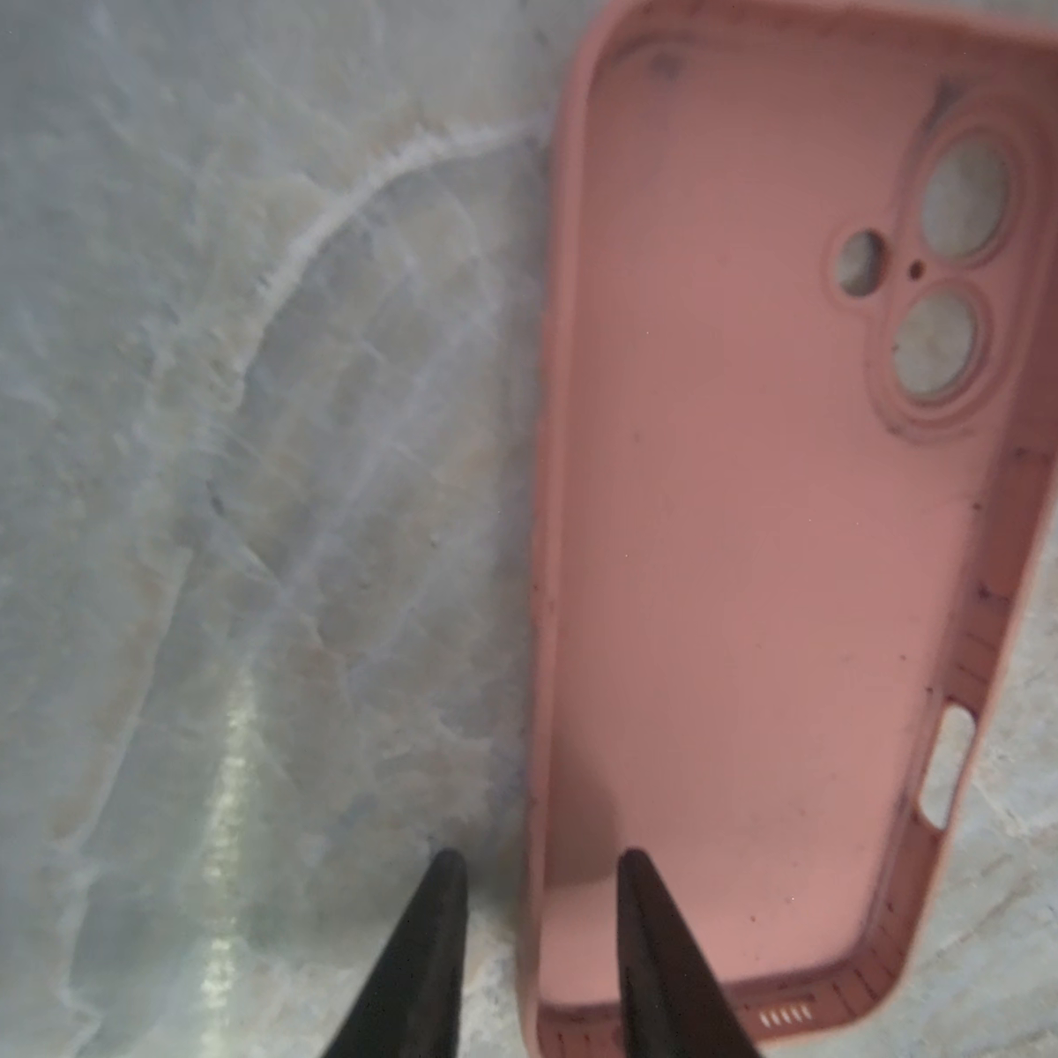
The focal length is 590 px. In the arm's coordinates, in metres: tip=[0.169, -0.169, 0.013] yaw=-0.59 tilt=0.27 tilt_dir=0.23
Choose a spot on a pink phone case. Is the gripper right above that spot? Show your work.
Pink phone case: pixel (763, 549)
Going straight down, the gripper lands at: (531, 876)
Gap right in the picture ≈ 0.037 m
Gap up in the picture ≈ 0.049 m
Picture right, in the arm's axes = (cos(yaw), sin(yaw)) = (cos(-0.59), sin(-0.59)) = (0.831, -0.556)
Picture up, in the arm's axes = (-sin(yaw), cos(yaw)) = (0.556, 0.831)
Move = gap right × picture right + gap up × picture up = 0.037 × (0.831, -0.556) + 0.049 × (0.556, 0.831) = (0.058, 0.020) m
Target = tip + move = (0.169, -0.169) + (0.058, 0.020) = (0.227, -0.149) m
Length of the move = √(0.058² + 0.020²) = 0.061 m
Lined up (within 0.02 m)? 0.061 ≥ 0.02, so no
